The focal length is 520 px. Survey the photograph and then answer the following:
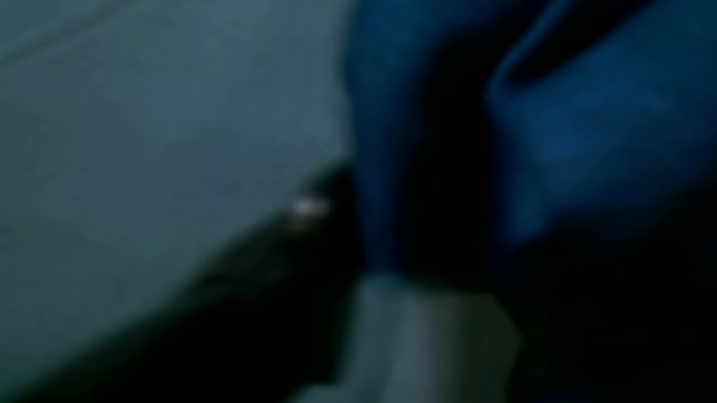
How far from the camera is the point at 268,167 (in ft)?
0.53

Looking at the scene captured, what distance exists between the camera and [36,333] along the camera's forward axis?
15.5cm

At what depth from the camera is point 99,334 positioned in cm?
15.3

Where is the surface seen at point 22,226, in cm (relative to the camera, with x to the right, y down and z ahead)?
(-8.9, 0.8, 16.3)

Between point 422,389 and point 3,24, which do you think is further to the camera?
point 3,24

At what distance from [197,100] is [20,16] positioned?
0.06 metres

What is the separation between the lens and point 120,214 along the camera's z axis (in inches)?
6.35

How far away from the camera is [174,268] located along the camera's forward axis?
0.510 ft

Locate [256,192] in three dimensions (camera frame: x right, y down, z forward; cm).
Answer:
(-2.8, -0.2, 15.9)

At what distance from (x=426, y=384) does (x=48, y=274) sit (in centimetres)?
10.6

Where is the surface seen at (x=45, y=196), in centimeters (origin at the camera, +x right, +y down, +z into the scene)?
(-8.4, -0.1, 16.5)

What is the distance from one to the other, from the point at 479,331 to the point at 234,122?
3.68 inches

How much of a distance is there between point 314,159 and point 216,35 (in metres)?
0.05

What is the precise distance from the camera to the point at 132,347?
0.07m

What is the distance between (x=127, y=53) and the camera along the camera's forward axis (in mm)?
174

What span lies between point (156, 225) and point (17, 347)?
0.05 m

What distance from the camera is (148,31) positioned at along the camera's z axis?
0.575 ft

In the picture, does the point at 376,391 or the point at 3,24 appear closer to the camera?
the point at 376,391

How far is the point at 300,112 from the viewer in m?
0.16

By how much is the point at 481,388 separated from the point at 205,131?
0.355 ft
